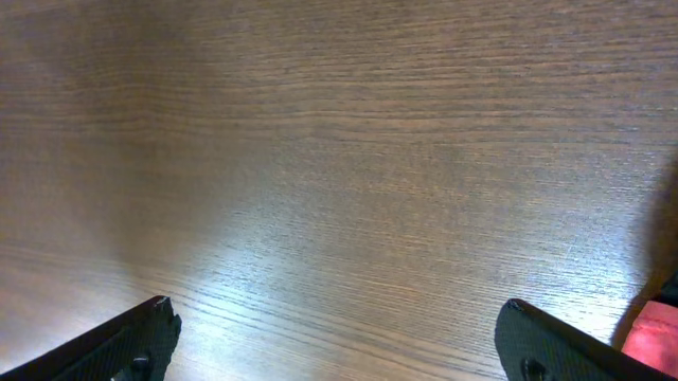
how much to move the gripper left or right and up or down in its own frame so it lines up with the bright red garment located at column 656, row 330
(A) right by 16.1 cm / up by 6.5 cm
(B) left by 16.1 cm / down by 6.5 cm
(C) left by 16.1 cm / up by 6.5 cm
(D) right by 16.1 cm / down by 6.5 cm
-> D
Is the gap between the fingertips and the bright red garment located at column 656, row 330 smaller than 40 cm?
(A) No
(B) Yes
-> B
